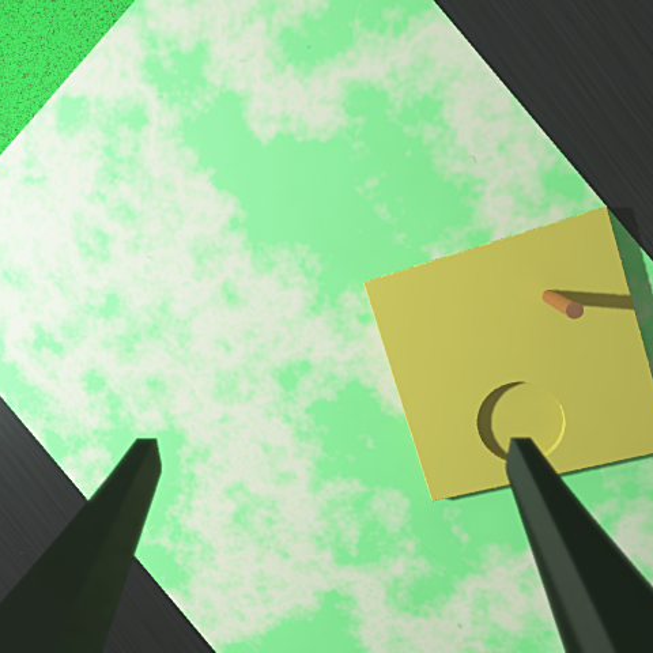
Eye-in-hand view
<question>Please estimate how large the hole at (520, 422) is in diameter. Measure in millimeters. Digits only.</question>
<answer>51</answer>
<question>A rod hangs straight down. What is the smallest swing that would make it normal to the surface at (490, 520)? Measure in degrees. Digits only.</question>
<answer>0</answer>
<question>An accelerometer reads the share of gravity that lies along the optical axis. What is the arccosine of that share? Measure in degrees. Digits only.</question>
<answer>15</answer>
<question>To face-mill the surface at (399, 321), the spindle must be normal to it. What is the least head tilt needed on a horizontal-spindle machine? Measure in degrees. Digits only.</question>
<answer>90</answer>
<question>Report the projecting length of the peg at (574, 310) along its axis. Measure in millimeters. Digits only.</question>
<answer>65</answer>
